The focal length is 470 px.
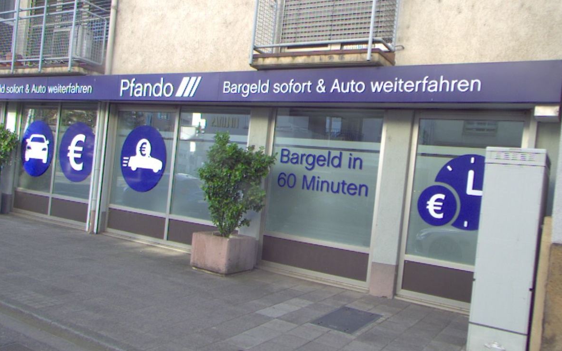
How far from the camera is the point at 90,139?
9786 millimetres

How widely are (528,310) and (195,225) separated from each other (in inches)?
216

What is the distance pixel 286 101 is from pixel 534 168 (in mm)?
3466

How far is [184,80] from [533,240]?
5.61 meters

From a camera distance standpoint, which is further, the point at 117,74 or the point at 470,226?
the point at 117,74

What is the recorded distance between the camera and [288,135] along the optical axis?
7.79m

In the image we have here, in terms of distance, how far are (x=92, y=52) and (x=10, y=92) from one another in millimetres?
2388

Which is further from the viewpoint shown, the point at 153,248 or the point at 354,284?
the point at 153,248

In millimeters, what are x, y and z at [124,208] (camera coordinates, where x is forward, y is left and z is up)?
(9030, 2936, -611)

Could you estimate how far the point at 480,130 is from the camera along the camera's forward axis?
744 cm

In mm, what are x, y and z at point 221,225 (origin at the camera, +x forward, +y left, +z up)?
(6816, 843, -698)

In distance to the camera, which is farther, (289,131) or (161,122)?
(161,122)

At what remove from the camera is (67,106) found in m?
11.2

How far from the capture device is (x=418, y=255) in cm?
607

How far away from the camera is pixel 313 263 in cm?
680

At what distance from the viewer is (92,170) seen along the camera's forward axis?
30.8 feet

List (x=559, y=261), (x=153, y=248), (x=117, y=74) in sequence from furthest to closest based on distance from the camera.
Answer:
(x=117, y=74) → (x=153, y=248) → (x=559, y=261)

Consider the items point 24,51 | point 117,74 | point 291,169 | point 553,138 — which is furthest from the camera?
point 24,51

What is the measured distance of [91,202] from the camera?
930 centimetres

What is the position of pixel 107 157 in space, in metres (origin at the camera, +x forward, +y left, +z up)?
(9.31, 3.32, 0.33)

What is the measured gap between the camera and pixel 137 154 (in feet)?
29.6

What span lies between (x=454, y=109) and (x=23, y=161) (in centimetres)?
953

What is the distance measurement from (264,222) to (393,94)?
2.80m
